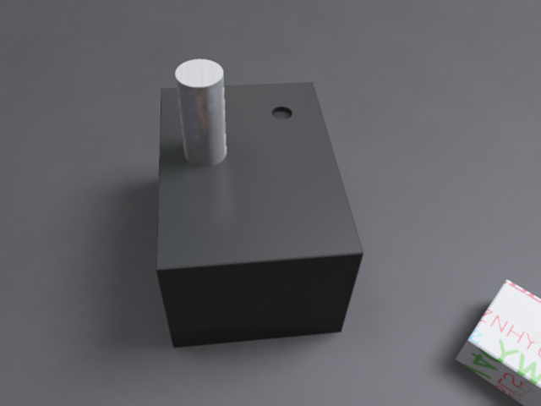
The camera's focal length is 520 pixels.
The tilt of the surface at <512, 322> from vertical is 90°.
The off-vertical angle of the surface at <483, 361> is 0°.
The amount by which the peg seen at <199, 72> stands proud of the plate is 4.4 cm.
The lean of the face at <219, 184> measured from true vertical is 90°.
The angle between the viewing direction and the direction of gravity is 42°.
